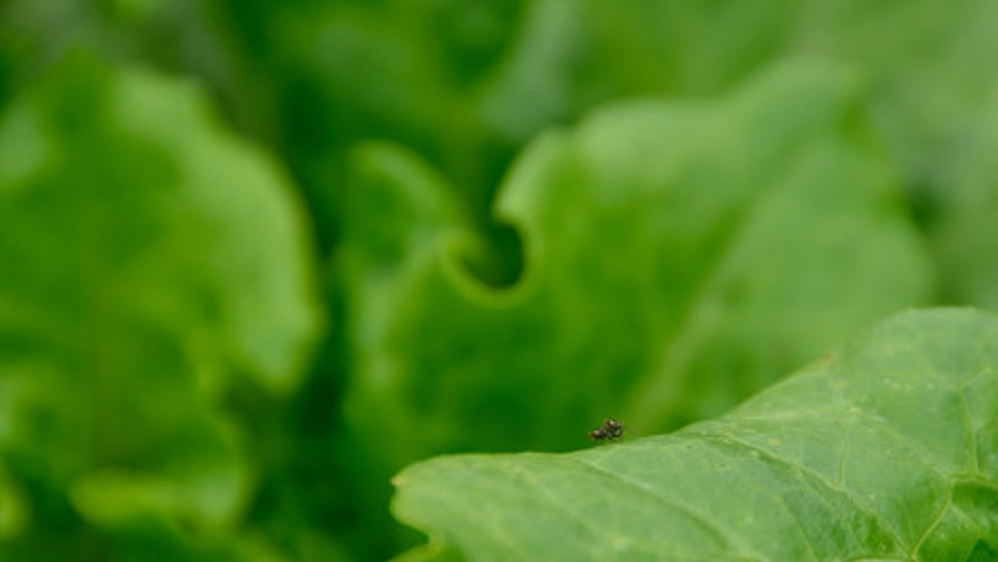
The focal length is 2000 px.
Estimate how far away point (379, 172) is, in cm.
36.9
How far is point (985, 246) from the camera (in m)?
0.393
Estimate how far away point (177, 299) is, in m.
0.376
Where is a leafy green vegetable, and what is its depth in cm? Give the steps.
Pixel: (627, 270)
Opposite edges: (350, 355), (894, 186)
Span in the image = √((894 − 350)² + (355 − 186)²) = 570 px
Physical span ≈ 10.5 cm
Depth = focal length × physical span / span in the image = 2000 × 10.5 / 570 = 36.8 cm
